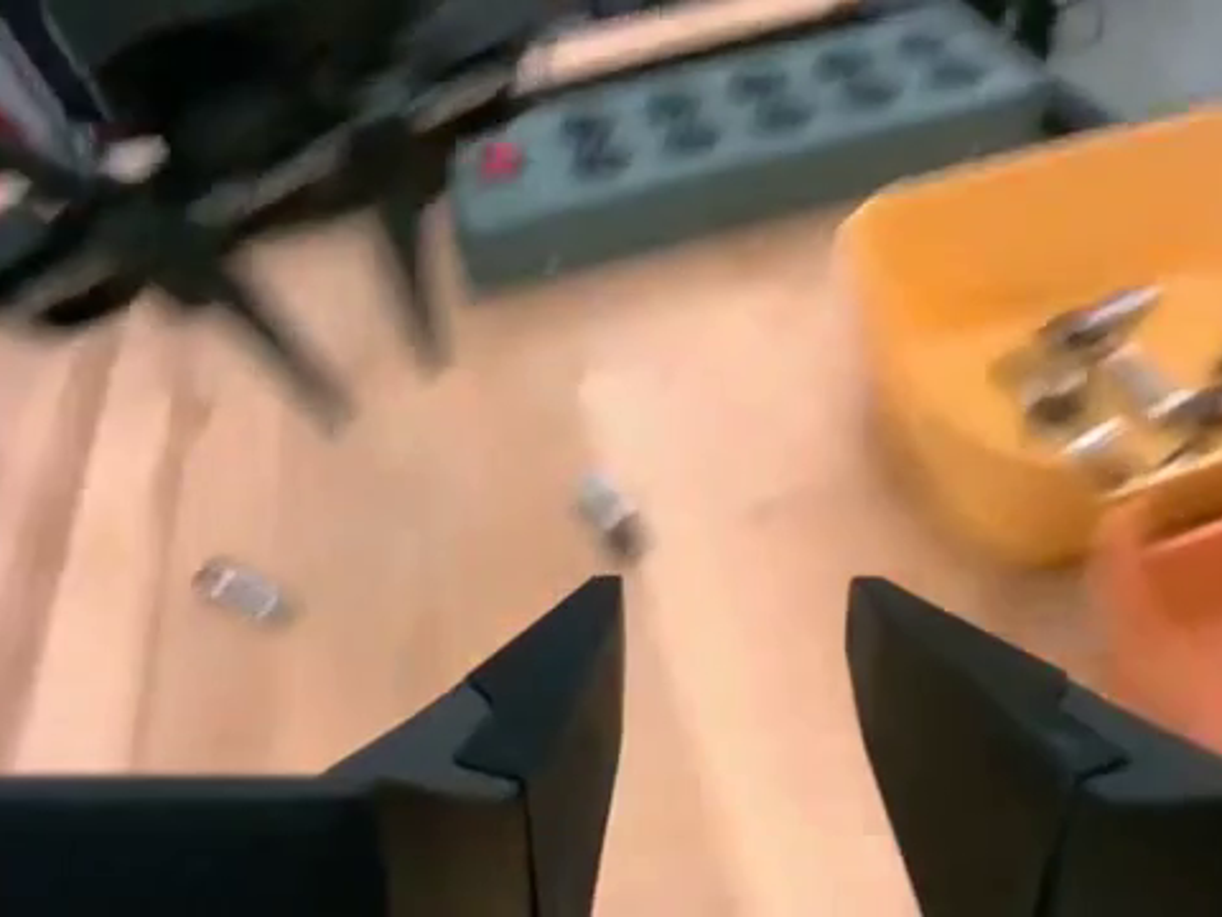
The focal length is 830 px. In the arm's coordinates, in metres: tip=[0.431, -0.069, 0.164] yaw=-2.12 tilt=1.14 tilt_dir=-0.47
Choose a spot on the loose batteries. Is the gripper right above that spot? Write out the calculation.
Loose batteries: at (240, 589)
Going straight down, the gripper lands: below the image
Offset right in the image ≈ -0.201 m
Offset up in the image ≈ 0.124 m
Image right, in the arm's axes = (cos(yaw), sin(yaw)) = (cos(-2.12), sin(-2.12)) = (-0.522, -0.853)
Image up, in the arm's axes = (-sin(yaw), cos(yaw)) = (0.853, -0.522)
Move = offset right × image right + offset up × image up = -0.201 × (-0.522, -0.853) + 0.124 × (0.853, -0.522) = (0.211, 0.107) m
Goal = tip + move = (0.431, -0.069) + (0.211, 0.107) = (0.642, 0.038) m
Distance to move = √(0.211² + 0.107²) = 0.237 m
Lined up (within 0.02 m)? 0.237 ≥ 0.02, so no
